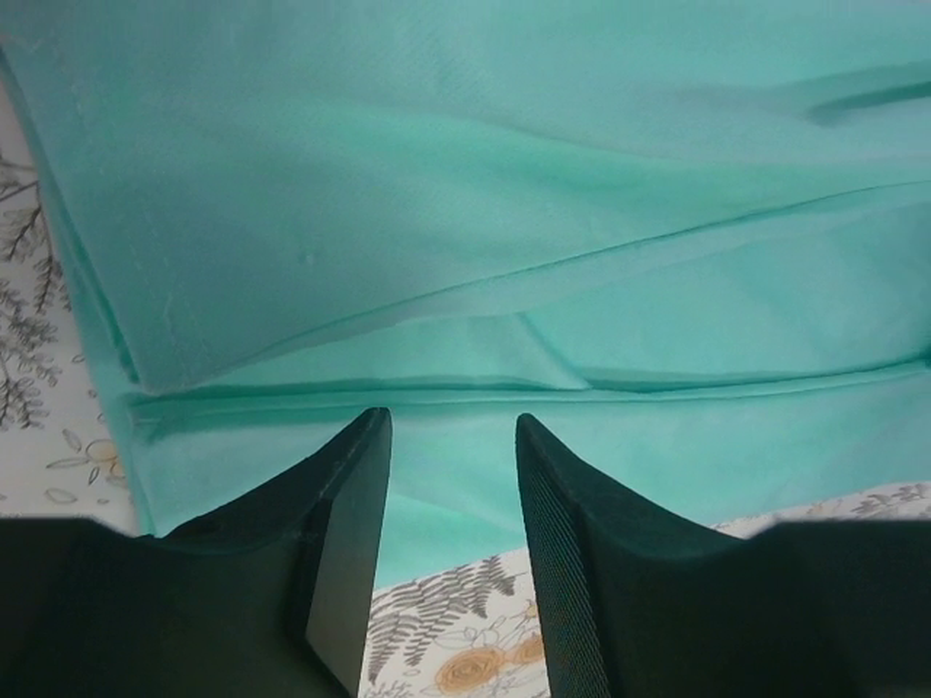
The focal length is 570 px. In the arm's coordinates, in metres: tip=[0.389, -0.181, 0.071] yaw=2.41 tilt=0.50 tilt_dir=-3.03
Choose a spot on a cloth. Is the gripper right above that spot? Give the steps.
Cloth: at (632, 224)
Spot straight below the gripper: (398, 334)
Error right in the image ≈ 0.085 m
Error up in the image ≈ 0.032 m
Image right, in the arm's axes = (cos(yaw), sin(yaw)) = (cos(2.41), sin(2.41)) = (-0.744, 0.668)
Image up, in the arm's axes = (-sin(yaw), cos(yaw)) = (-0.668, -0.744)
Move = error right * image right + error up * image up = 0.085 * (-0.744, 0.668) + 0.032 * (-0.668, -0.744) = (-0.085, 0.033) m
Goal = tip + move = (0.389, -0.181) + (-0.085, 0.033) = (0.304, -0.148) m
Distance to move = sqrt((-0.085)^2 + 0.033^2) = 0.091 m
Lined up (within 0.02 m)? 0.091 >= 0.02, so no
